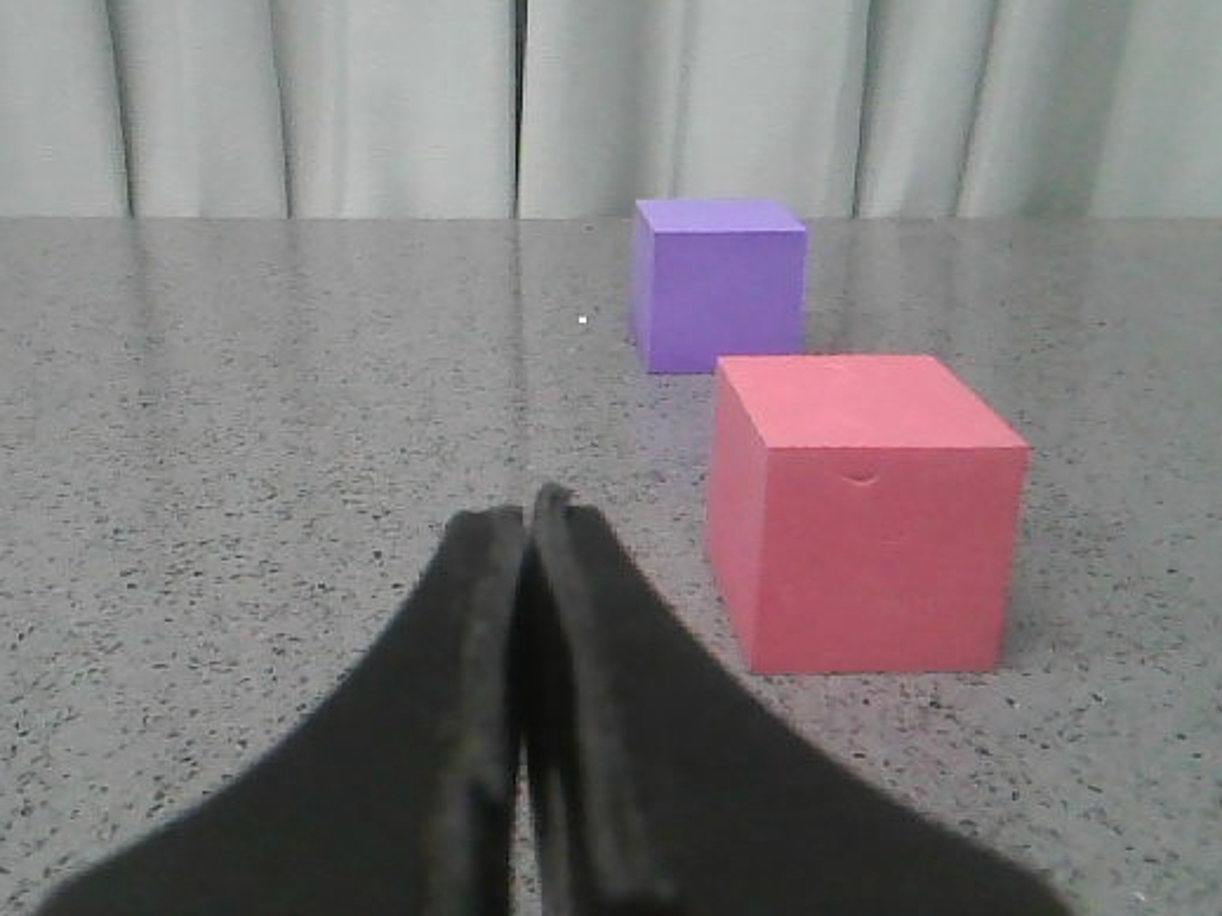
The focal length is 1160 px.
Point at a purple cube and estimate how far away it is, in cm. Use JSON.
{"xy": [719, 264], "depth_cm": 45.8}
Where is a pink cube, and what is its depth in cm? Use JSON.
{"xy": [865, 474], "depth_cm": 26.9}
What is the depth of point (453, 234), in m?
0.683
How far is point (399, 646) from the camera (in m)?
0.085
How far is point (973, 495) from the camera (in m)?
0.271
